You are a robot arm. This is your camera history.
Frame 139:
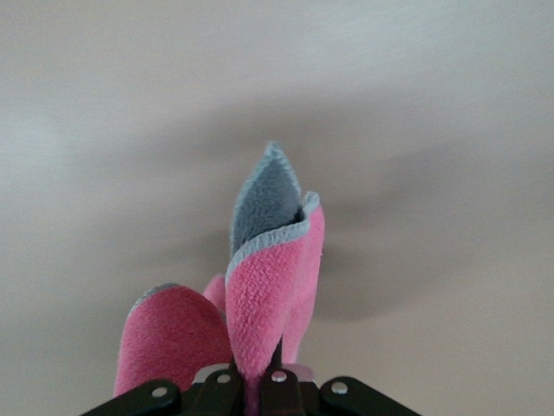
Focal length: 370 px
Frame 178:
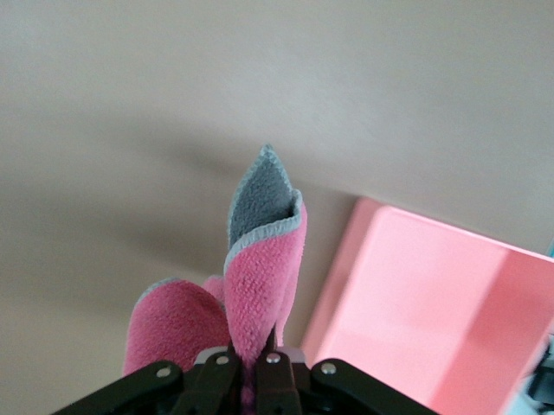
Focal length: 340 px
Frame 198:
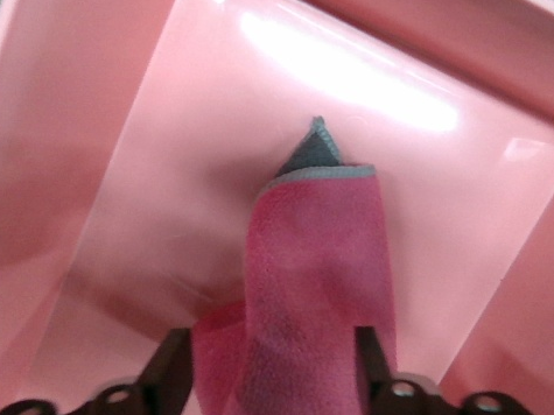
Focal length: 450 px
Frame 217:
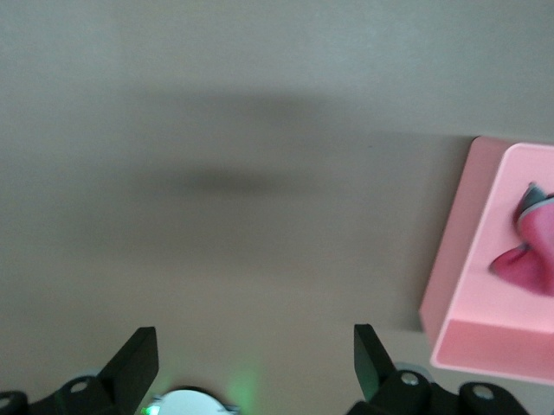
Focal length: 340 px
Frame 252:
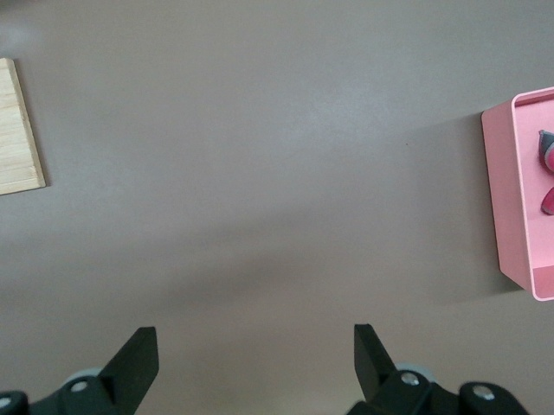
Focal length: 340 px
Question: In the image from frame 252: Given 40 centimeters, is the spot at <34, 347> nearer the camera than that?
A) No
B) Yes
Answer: A

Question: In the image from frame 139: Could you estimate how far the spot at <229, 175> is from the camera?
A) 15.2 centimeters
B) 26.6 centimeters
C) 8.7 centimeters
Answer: B

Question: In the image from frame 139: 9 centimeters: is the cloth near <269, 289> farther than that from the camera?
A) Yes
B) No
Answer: A

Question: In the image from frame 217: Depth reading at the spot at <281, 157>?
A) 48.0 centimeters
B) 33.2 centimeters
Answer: A

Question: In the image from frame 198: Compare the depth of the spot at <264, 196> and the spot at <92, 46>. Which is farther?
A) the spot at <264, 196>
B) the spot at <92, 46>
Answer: A

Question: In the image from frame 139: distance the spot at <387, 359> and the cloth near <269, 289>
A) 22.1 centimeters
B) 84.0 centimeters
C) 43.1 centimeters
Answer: A

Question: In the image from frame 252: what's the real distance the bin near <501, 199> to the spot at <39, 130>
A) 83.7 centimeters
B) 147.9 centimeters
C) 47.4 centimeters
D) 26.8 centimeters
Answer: A

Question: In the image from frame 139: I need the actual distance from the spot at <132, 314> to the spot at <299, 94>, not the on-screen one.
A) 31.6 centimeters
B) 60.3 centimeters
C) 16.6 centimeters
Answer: C

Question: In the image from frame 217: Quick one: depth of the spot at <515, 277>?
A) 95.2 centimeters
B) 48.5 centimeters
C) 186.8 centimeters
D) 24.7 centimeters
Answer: B

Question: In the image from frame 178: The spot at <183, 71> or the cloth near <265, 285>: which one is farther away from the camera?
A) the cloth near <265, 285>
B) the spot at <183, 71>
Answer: B

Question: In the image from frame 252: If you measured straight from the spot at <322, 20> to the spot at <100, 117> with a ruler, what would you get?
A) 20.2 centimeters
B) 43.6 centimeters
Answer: B

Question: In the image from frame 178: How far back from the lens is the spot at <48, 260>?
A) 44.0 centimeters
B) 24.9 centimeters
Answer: A

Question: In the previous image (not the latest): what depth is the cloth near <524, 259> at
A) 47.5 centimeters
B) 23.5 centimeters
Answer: A

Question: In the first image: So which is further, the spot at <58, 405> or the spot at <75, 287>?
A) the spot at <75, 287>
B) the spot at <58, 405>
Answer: B

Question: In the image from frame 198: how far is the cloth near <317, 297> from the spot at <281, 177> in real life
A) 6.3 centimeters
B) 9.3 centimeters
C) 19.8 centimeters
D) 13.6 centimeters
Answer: A

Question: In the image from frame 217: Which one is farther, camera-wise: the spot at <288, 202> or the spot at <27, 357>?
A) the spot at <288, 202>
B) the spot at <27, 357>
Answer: B

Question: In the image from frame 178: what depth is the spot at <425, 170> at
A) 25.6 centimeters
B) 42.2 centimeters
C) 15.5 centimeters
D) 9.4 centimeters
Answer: B

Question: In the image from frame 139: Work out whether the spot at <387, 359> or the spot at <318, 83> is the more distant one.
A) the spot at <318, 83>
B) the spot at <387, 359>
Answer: B

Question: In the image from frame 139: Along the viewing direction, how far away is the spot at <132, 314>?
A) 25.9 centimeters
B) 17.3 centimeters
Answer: B

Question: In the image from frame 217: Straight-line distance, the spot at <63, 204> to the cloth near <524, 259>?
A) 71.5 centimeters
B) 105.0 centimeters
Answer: A

